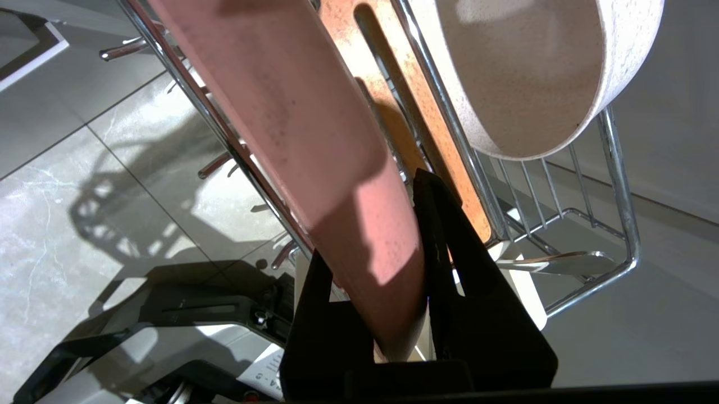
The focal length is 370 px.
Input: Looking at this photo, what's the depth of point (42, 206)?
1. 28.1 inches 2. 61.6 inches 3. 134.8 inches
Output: 1. 28.1 inches
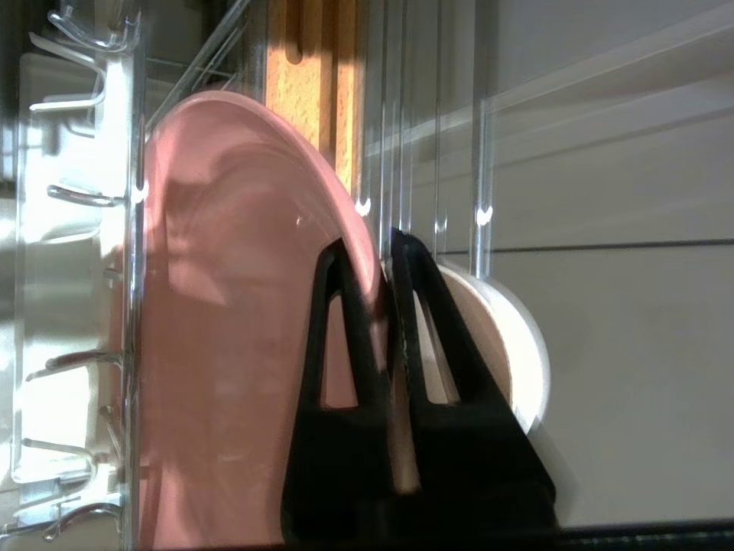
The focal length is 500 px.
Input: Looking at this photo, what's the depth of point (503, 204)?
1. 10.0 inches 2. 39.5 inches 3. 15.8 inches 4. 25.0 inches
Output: 3. 15.8 inches
